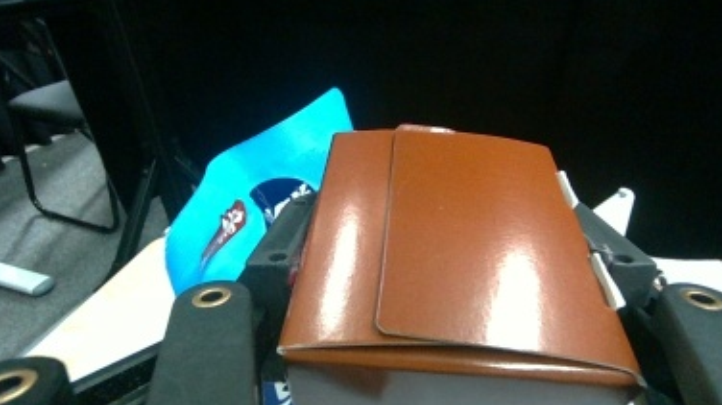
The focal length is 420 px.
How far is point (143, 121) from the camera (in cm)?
125.5
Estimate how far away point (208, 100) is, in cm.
124.5
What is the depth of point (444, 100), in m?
1.059
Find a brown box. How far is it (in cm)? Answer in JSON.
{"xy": [456, 338], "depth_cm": 6.5}
